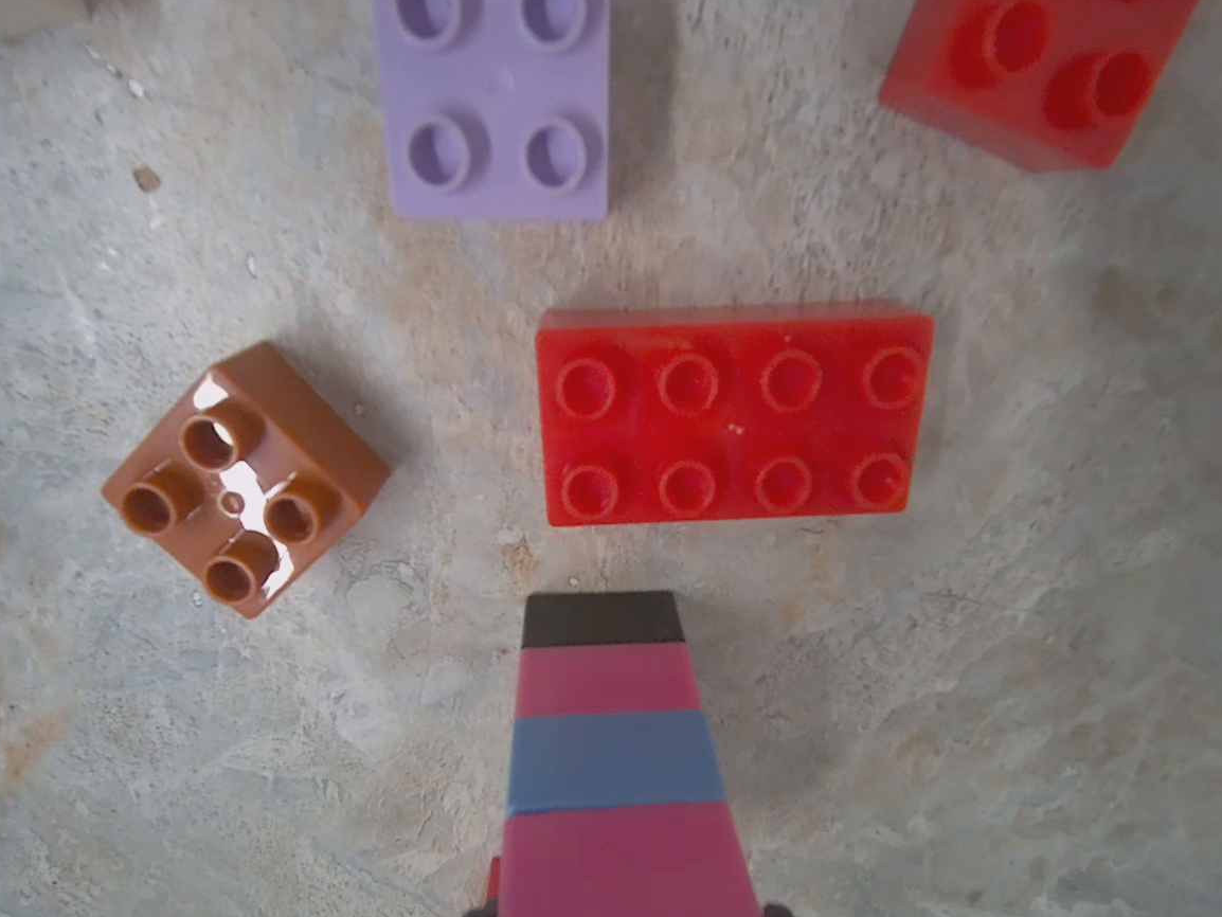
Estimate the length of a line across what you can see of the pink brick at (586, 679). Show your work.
Actual size ≈ 3.0 cm
Endpoints: (519, 682), (693, 675)
Size in pixels = √((693 − 519)² + (682 − 675)²) = 174 px
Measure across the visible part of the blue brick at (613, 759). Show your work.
Actual size ≈ 3.1 cm
Endpoints: (510, 767), (714, 753)
Size in pixels = √((714 − 510)² + (767 − 753)²) = 204 px
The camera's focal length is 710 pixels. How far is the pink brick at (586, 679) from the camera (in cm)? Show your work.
Distance from the camera = focal length × actual size ÷ size in pixels = 710 × 3.0 ÷ 174 = 12.2 cm
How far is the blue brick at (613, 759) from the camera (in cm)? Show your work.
Distance from the camera = focal length × actual size ÷ size in pixels = 710 × 3.1 ÷ 204 = 10.8 cm
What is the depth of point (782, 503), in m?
0.116
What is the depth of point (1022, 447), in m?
0.138
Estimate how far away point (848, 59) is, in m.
0.111
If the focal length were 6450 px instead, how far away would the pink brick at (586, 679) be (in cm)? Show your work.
Distance from the camera = focal length × actual size ÷ size in pixels = 6450 × 3.0 ÷ 174 = 111.2 cm
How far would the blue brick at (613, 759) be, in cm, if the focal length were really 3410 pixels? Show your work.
Distance from the camera = focal length × actual size ÷ size in pixels = 3410 × 3.1 ÷ 204 = 51.8 cm
